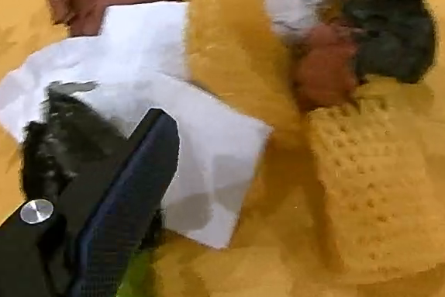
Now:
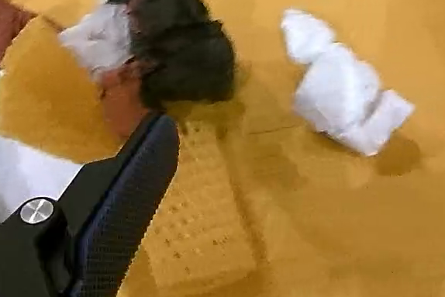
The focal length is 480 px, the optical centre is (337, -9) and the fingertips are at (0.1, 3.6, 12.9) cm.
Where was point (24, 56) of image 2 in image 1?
out of view
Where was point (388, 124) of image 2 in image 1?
out of view
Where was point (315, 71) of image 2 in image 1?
out of view
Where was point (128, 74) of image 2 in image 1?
[342, 36]
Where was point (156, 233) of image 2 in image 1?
[346, 213]
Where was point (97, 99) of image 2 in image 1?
[286, 57]
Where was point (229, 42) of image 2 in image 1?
[432, 24]
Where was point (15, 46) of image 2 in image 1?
out of view
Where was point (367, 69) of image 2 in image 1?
out of view
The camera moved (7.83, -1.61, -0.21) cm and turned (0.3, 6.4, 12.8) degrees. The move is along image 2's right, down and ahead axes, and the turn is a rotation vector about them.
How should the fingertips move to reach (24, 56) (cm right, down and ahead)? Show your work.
Same point in image 1: out of view, so can't triangulate
Depth by eye ~ 18.0 cm
Right of the camera ~ -14.0 cm
Down from the camera ~ 2.9 cm
From the fingertips = (right, down, depth) - fingertips = (-14.0, 2.9, 18.0) - (0.1, 3.6, 12.9) = (-14.1, -0.7, 5.1) cm
Between the fingers? no
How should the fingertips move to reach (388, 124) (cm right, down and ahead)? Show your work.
Same point in image 1: out of view, so can't triangulate
Depth by eye ~ 20.0 cm
Right of the camera ~ 2.2 cm
Down from the camera ~ 5.7 cm
From the fingertips = (right, down, depth) - fingertips = (2.2, 5.7, 20.0) - (0.1, 3.6, 12.9) = (2.1, 2.1, 7.1) cm
Between the fingers? no
